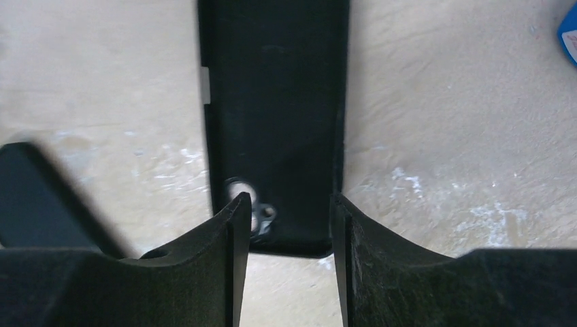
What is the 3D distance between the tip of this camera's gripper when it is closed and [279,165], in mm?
25

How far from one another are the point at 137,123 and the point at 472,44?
0.187 metres

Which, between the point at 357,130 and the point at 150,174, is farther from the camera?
the point at 150,174

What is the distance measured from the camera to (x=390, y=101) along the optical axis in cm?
15.2

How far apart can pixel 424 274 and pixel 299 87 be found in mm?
125

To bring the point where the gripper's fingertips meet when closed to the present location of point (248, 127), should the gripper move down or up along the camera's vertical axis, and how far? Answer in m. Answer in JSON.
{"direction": "up", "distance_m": 0.038}

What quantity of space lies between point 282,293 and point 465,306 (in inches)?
6.81

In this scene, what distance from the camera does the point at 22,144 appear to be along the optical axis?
7.59 inches

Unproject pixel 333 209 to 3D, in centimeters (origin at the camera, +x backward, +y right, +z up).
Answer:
(-13.5, 1.8, -1.9)

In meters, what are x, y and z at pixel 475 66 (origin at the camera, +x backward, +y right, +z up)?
(-0.141, 0.088, 0.049)

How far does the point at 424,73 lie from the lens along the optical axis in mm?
146

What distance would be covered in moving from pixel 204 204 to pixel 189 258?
123 millimetres

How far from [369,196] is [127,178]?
0.153 metres

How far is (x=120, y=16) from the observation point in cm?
16.2

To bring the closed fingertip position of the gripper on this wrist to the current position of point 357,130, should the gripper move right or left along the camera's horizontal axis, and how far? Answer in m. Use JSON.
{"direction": "right", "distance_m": 0.036}

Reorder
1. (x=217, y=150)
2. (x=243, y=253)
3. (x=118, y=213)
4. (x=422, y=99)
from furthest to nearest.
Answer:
(x=118, y=213)
(x=217, y=150)
(x=422, y=99)
(x=243, y=253)

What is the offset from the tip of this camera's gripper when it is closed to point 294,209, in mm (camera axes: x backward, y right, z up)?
(-23, 2, -9)

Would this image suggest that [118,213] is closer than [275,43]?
No

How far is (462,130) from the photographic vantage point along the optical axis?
150 mm

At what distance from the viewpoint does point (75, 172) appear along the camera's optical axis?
197 millimetres

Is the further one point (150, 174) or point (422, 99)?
point (150, 174)

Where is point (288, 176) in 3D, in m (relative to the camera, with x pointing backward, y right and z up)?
(-0.168, -0.003, -0.005)

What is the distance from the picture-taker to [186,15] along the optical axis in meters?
0.156

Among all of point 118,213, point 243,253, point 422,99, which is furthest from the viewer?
point 118,213

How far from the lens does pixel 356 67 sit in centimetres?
15.0

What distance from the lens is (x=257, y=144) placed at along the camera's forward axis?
16.6 centimetres
